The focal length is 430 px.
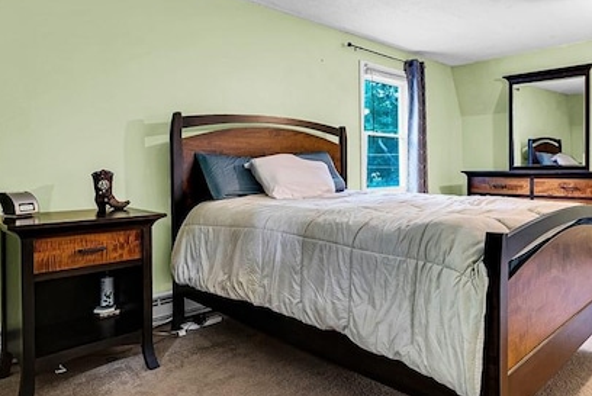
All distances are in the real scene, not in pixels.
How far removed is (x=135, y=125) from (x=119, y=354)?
53.7 inches

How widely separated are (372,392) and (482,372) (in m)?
0.76

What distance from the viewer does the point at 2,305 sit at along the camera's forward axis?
7.97 feet

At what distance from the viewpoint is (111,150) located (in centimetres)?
279

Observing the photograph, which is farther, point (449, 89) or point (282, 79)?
point (449, 89)

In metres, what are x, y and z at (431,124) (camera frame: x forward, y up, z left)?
(5.19, 0.93, -1.71)

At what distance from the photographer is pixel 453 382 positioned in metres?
1.36

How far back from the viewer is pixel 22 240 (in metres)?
1.95

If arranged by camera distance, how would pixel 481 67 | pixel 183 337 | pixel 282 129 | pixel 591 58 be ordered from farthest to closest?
pixel 481 67
pixel 591 58
pixel 282 129
pixel 183 337

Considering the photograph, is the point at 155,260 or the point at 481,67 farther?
the point at 481,67

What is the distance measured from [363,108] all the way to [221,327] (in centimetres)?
256

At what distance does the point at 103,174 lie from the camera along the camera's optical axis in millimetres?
2425

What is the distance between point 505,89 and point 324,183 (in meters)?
3.19

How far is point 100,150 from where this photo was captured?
275cm

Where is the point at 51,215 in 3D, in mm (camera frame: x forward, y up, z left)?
(2328, -75, 1219)

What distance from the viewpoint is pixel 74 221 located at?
80.8 inches

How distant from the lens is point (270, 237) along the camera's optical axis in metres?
2.17

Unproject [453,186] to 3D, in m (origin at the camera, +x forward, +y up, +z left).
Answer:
(5.53, 0.16, -2.09)

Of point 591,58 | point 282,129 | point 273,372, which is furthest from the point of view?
point 591,58

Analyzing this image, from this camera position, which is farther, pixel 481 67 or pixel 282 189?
pixel 481 67

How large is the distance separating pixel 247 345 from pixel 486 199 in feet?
5.40

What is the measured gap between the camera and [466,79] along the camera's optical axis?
17.4 ft

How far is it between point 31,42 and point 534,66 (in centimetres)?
483
